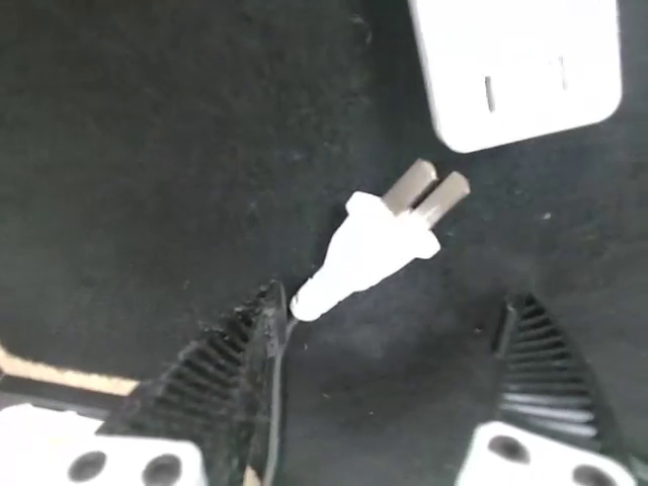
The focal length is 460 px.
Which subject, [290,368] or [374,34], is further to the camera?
[290,368]

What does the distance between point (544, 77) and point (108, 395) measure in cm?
14.2

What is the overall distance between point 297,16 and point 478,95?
0.04 meters

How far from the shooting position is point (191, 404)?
91mm

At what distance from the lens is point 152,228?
4.61 inches

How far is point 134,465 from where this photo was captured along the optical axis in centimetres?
7.4

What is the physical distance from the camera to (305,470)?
0.15 meters

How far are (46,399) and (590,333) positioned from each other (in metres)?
0.16

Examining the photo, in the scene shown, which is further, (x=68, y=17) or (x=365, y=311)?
(x=365, y=311)

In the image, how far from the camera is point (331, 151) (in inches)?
4.25

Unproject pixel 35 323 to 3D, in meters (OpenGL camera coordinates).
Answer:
(-0.080, -0.024, -0.130)

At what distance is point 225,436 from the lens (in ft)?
0.28

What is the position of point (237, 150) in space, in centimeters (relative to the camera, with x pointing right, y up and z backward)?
(-1.9, 2.0, -10.8)

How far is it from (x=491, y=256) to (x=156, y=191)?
0.283 ft

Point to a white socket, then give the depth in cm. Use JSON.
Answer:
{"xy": [516, 71], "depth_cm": 8.1}

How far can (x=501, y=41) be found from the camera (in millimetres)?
79

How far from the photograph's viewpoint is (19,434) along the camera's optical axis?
139mm

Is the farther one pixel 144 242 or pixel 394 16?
pixel 144 242

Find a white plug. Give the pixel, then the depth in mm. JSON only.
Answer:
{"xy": [390, 244], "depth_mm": 111}
